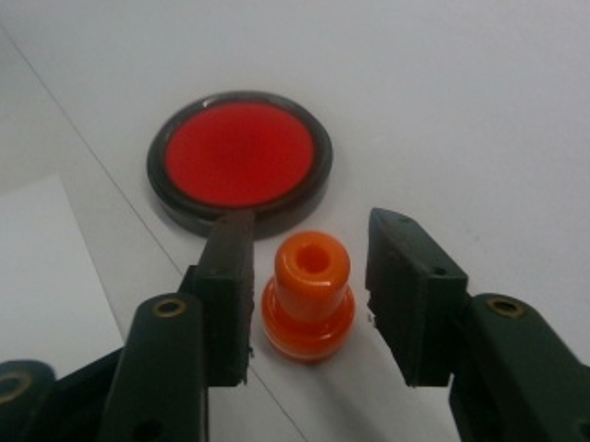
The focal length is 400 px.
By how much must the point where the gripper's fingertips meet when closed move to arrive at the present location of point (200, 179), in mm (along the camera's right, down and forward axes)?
(-37, -21, 28)

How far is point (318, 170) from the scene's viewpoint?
143 mm

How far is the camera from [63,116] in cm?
17.8

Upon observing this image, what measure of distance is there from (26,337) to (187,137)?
8.7 cm

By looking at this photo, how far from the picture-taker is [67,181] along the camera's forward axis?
0.508ft

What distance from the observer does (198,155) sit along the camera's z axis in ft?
0.485

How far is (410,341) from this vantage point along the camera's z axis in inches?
2.99

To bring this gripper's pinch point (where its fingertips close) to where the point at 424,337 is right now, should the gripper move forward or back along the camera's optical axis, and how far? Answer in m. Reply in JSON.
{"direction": "back", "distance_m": 0.038}

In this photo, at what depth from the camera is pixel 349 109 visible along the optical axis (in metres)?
0.183

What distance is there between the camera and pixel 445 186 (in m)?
0.156

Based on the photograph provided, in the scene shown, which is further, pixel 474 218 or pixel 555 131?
pixel 555 131

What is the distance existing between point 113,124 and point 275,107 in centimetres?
7.4

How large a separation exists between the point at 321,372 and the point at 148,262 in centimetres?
6.8

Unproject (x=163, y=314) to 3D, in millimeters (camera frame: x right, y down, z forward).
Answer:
(-22, 16, 66)

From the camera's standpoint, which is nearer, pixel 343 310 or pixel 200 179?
pixel 343 310

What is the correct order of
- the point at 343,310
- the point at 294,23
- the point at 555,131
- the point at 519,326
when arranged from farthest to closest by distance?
the point at 294,23 > the point at 555,131 > the point at 343,310 > the point at 519,326

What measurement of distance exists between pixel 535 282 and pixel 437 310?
0.262 ft

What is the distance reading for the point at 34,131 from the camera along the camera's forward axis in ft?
0.563

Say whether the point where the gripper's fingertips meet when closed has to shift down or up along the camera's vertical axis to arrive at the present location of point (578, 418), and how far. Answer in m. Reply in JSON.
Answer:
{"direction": "down", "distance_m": 0.017}

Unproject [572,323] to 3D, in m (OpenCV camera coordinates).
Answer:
(0.084, 0.031, 0.125)

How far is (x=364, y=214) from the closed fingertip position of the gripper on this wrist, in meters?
0.042

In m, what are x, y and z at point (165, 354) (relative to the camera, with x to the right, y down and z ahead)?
(-0.019, 0.019, 0.057)

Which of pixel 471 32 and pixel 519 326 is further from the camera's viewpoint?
pixel 471 32

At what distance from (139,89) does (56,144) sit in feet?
0.155

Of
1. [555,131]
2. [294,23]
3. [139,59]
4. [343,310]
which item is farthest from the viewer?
[294,23]

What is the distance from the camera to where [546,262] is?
137 mm

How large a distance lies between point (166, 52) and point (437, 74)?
0.458 feet
